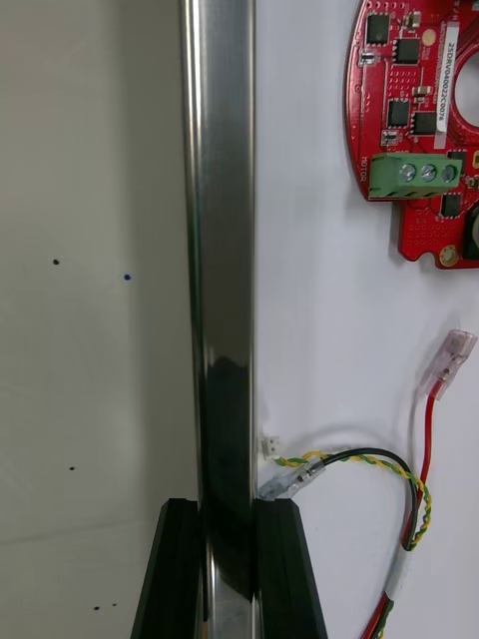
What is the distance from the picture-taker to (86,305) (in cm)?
11.2

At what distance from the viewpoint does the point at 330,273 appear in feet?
0.407

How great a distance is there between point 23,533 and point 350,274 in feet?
0.444

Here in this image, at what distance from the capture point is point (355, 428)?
5.65 inches

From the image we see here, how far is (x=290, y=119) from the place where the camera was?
0.109 m

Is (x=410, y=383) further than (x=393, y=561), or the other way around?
(x=393, y=561)

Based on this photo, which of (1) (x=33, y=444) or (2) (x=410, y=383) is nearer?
(1) (x=33, y=444)

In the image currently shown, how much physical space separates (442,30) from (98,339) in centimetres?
13.2

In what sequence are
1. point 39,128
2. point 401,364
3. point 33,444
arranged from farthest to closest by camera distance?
point 401,364 > point 33,444 > point 39,128

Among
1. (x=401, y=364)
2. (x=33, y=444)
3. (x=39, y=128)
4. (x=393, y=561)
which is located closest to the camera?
(x=39, y=128)

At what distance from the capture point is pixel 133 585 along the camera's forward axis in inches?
5.58

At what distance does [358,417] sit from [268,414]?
0.035m

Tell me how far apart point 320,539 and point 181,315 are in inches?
4.32

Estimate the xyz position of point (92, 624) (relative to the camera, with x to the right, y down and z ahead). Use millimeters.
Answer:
(-51, 112, 143)

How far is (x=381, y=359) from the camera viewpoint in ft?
0.450

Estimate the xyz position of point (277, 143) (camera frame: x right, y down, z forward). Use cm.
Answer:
(1.3, -4.9, 11.0)

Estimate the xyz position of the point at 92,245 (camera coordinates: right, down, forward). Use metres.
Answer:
(-0.038, -0.020, 0.108)

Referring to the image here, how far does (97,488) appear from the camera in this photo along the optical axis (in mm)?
128

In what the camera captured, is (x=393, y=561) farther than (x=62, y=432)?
Yes

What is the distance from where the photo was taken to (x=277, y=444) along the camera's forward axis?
0.454ft

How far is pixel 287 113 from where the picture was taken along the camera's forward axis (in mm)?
109

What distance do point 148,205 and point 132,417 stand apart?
65 mm

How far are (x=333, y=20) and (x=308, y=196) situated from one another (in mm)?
46
